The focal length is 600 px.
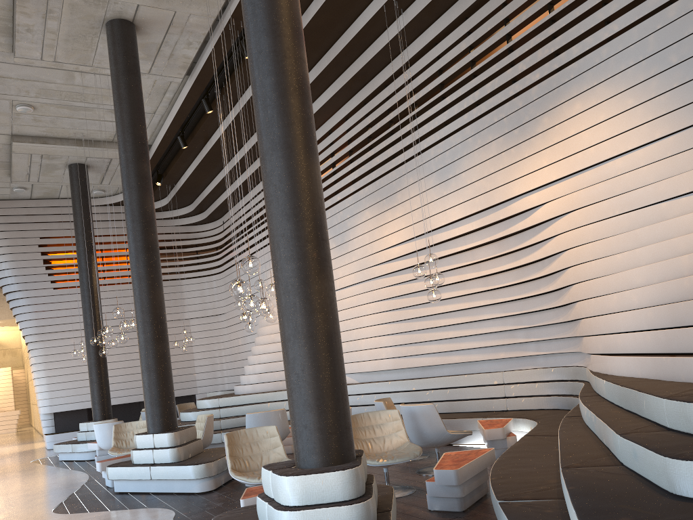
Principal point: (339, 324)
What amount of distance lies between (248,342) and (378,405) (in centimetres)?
719

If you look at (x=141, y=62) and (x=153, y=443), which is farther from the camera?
(x=141, y=62)

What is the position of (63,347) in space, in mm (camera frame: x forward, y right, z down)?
(14893, -6896, 559)

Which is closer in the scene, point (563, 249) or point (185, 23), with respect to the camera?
point (563, 249)

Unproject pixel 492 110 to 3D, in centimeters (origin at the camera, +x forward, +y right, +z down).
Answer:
(691, 177, -248)

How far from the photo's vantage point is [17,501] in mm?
7842

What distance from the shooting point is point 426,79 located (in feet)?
25.9

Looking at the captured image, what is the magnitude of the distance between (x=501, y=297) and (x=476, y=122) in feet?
7.07

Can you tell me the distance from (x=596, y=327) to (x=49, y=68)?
839 centimetres

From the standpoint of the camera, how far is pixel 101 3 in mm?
7311

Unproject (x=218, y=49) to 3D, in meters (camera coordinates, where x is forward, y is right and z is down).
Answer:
(8.56, -1.74, -3.94)

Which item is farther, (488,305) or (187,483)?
(488,305)

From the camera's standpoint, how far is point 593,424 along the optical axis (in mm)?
4306

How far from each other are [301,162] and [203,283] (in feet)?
41.0

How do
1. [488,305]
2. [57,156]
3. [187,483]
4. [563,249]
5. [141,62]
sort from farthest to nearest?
[57,156], [141,62], [488,305], [187,483], [563,249]

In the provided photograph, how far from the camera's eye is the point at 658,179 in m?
5.19

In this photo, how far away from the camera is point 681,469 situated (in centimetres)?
254

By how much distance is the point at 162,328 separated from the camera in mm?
7498

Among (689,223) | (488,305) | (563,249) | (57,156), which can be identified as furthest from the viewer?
(57,156)

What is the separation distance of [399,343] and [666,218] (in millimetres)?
4492

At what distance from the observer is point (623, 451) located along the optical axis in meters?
3.22

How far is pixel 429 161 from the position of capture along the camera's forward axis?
25.7 feet

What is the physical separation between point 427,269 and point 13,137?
26.6ft
